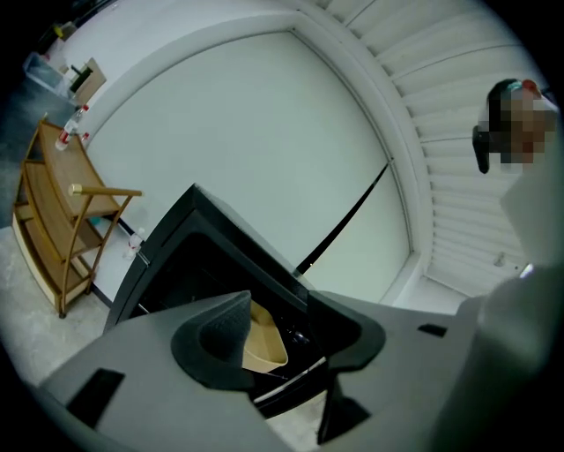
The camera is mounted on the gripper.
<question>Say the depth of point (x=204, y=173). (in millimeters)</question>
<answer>About 664 mm</answer>
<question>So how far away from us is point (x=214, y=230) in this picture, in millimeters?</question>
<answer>About 143 mm</answer>
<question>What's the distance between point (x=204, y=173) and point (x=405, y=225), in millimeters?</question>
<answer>About 2527 mm</answer>
